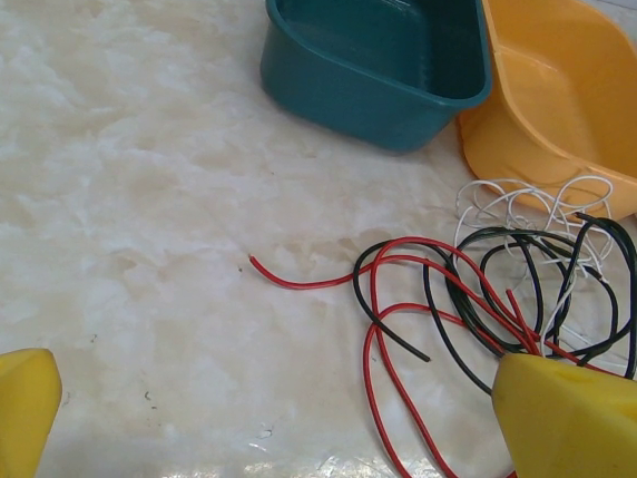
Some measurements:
The straight-line distance between the gripper tips and the teal bin at (375, 51) is 36 cm.
In this image, the orange bin at (556, 122) sits on the gripper's right.
Counting only the direction the gripper points, the orange bin at (556, 122) is ahead of the jaw tips by 34 cm.
